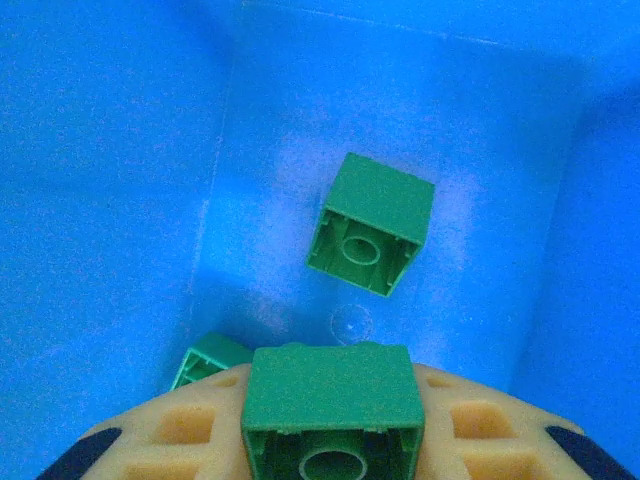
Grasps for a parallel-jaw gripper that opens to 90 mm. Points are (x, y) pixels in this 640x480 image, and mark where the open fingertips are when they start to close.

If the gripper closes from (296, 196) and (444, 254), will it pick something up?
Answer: Yes

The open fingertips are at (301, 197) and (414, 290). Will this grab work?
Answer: Yes

